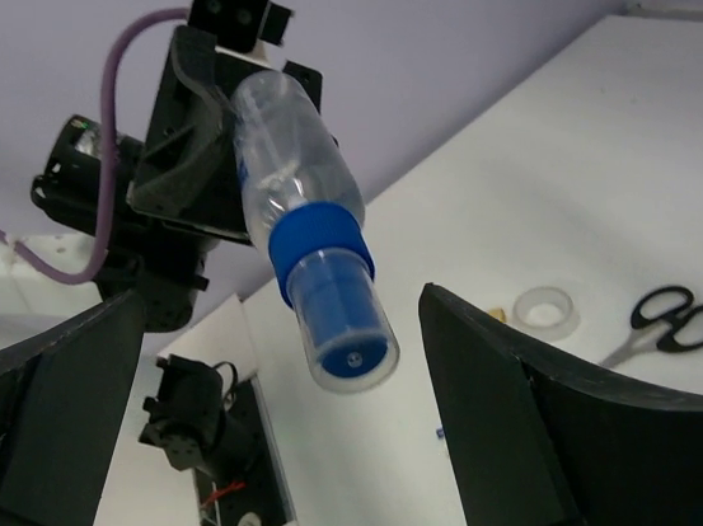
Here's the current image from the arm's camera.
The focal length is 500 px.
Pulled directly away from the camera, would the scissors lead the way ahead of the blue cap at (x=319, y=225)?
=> yes
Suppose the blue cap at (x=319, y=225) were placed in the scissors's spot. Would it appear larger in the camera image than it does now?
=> no
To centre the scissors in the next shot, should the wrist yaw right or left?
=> right
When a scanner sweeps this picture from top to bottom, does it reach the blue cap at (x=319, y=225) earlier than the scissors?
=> yes
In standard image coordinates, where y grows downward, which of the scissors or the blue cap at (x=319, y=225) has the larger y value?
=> the scissors
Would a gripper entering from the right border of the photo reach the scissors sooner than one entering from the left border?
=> yes
